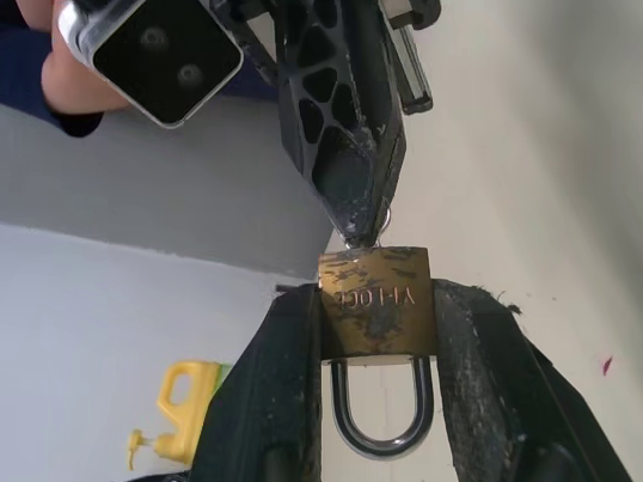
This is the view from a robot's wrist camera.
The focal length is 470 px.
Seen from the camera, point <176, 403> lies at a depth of twenty-eight inches.
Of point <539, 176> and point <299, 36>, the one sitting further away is point <539, 176>.
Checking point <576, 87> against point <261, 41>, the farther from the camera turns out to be point <576, 87>.
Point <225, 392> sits three inches from the camera.
